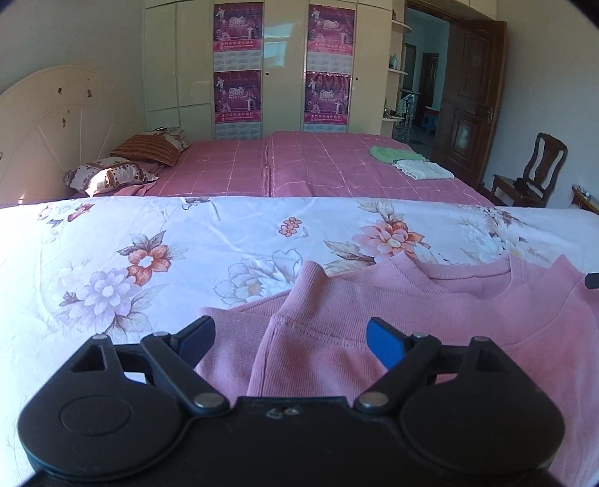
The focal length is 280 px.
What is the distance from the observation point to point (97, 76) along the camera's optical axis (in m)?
1.051

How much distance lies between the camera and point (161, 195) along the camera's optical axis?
106.7 centimetres

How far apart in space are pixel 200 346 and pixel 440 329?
0.632ft

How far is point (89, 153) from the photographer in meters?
1.125

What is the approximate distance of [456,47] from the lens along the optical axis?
219.0 cm

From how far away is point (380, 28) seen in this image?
5.681ft

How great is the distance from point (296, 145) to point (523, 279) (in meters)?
1.413

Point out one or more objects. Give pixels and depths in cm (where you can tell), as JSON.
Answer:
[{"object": "pink checked cover", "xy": [318, 165], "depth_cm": 122.0}, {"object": "floral white bedsheet", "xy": [150, 244], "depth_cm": 29.7}, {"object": "open door", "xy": [468, 86], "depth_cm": 224.3}, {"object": "small pink knit sweater", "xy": [431, 318], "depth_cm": 21.9}, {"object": "wooden chair", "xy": [546, 160]}]

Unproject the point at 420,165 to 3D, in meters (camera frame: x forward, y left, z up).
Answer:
(1.284, -0.659, 0.455)

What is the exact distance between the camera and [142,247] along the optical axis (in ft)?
0.958

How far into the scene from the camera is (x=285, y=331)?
19.8 cm

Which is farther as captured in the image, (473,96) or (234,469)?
(473,96)

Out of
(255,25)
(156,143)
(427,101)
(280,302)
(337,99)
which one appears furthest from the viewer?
(427,101)

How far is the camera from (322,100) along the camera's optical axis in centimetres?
212.0

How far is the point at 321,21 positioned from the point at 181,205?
7.477ft

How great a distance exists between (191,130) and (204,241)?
2215 millimetres

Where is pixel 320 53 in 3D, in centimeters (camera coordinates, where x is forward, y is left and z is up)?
(185.8, -22.9, 164.9)

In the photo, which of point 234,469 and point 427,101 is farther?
point 427,101
